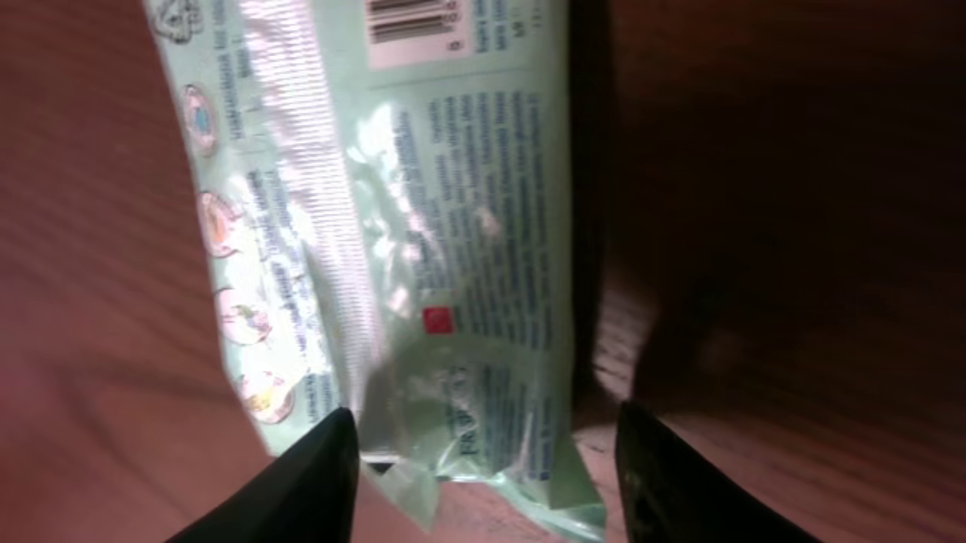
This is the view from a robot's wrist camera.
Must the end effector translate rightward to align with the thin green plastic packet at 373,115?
no
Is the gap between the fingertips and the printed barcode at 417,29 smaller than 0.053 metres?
no
